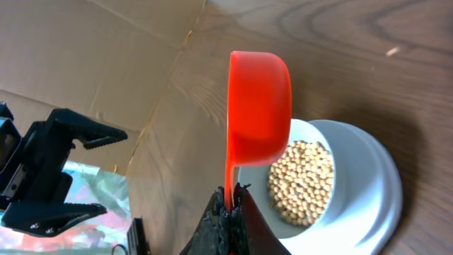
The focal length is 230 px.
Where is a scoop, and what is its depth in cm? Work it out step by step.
Pixel: (258, 114)
Opposite edges: (227, 131), (288, 133)
Size in the image = √((288 - 227)² + (133 - 131)²) = 61 px
Physical size ≈ 2.8 cm
Depth = focal length · physical size / size in the image = 230 · 2.8 / 61 = 10.6 cm
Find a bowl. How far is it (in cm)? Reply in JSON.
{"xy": [304, 132], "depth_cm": 24.2}
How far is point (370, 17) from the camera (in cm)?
29.9
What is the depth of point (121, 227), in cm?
110.9
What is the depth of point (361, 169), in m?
0.21
